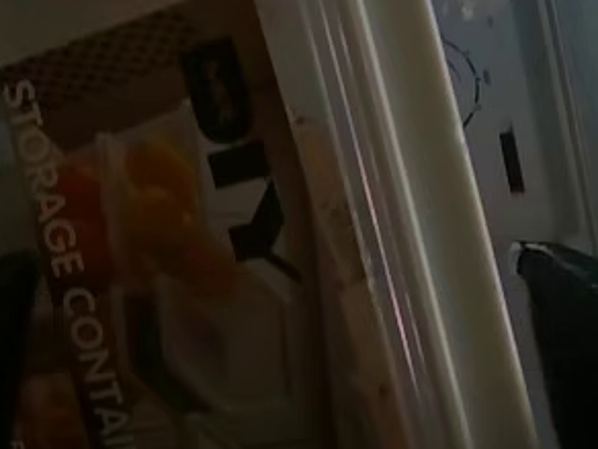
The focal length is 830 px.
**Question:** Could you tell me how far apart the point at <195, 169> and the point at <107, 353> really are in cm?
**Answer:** 2.7 cm

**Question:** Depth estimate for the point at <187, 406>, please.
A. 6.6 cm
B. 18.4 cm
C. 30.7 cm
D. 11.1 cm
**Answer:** D

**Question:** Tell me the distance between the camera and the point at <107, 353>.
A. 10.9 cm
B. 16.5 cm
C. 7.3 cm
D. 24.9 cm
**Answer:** A

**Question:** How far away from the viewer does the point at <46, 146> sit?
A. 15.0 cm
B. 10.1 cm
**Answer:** B

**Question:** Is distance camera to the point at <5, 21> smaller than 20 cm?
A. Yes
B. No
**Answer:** A

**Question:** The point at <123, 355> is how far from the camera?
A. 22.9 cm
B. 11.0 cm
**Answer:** B

